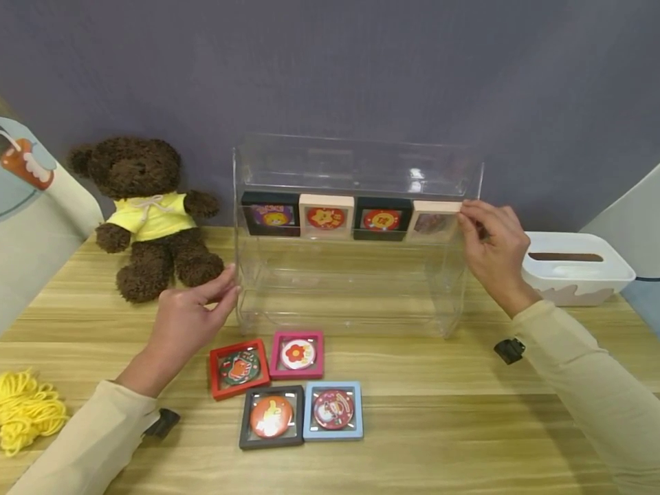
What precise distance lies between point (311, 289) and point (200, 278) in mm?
178

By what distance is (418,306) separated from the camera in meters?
0.535

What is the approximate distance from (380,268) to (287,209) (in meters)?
0.244

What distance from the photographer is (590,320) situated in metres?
0.543

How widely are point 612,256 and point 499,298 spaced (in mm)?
328

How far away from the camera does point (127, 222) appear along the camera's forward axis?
1.758ft

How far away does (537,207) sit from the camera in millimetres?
589

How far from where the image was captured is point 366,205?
0.413 m

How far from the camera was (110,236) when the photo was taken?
514 millimetres

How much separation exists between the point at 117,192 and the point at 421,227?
1.513 feet

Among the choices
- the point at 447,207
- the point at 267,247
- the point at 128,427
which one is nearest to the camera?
the point at 128,427

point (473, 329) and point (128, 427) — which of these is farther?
point (473, 329)

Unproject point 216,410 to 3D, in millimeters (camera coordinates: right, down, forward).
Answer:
(-139, 223, 404)

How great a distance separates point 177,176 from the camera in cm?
56.5

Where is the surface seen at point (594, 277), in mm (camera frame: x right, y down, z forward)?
(424, 54, 488)

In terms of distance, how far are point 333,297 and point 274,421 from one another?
21.9 centimetres

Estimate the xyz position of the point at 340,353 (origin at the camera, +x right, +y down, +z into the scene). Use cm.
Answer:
(1.5, 17.0, 46.1)

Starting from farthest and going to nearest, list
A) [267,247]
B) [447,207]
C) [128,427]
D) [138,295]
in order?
[267,247]
[138,295]
[447,207]
[128,427]

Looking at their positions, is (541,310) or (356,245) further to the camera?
(356,245)

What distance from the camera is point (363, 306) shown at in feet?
1.741

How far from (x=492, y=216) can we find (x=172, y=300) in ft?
1.225

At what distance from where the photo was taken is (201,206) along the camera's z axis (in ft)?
1.839

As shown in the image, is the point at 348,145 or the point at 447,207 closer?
the point at 447,207
